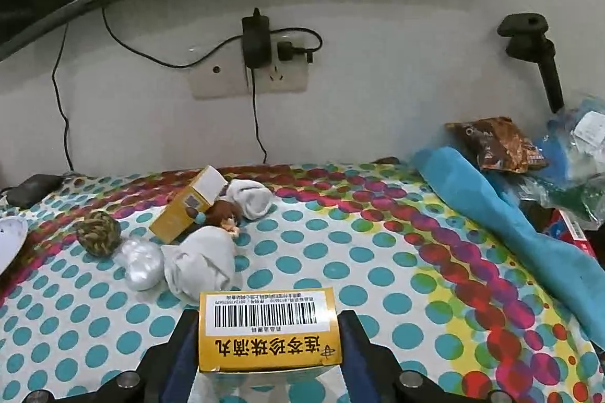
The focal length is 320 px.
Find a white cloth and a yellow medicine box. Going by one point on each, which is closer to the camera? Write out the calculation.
White cloth: at (198, 266), depth ≈ 24.3 cm
Yellow medicine box: at (248, 329), depth ≈ 10.7 cm
Compare the depths: 10.7 < 24.3
Closer: yellow medicine box
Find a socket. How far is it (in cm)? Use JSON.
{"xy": [222, 75], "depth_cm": 42.3}
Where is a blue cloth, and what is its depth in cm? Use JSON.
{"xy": [451, 179], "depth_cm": 34.0}
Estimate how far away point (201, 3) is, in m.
0.362
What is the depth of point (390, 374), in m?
0.078
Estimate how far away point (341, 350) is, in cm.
10.4
